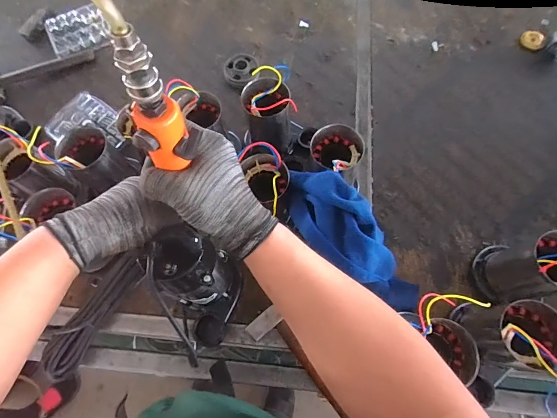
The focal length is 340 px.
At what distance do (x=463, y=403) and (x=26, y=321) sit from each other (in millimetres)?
364

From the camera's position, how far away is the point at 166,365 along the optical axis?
0.611 m

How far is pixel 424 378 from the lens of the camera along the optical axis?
0.264m

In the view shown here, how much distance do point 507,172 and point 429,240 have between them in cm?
25.1

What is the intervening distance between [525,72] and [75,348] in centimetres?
116.5

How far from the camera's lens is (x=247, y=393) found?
127.7 cm

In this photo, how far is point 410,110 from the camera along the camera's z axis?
0.775m

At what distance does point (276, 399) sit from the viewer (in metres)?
1.295

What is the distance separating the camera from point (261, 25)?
92.4cm

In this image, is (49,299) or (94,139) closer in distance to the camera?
(49,299)

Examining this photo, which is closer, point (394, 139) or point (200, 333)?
point (200, 333)

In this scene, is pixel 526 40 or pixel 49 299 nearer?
pixel 49 299

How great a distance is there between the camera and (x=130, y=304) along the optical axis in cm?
65.2

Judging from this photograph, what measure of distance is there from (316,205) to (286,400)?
1.055m

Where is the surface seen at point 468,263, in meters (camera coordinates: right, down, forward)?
(0.379, 0.108, 0.672)

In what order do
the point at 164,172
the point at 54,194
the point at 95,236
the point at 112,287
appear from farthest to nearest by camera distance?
the point at 112,287
the point at 54,194
the point at 95,236
the point at 164,172

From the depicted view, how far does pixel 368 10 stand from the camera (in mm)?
929

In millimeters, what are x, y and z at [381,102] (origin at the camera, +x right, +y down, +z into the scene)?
(247, -255, 809)

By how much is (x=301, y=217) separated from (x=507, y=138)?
0.567 m

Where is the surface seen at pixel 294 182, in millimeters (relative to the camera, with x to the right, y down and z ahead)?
(27, -45, 582)

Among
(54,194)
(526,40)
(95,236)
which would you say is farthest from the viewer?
(526,40)

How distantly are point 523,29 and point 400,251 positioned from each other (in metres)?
0.717

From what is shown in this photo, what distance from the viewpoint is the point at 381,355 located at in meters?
0.271
